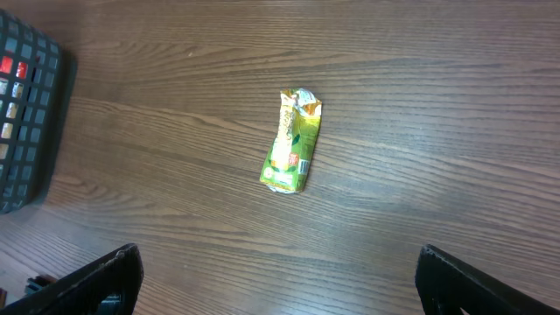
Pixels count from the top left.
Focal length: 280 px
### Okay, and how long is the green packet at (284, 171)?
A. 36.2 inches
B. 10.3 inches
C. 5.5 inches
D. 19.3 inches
C

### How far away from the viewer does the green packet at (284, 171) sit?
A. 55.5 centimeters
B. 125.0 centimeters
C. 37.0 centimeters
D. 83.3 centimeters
C

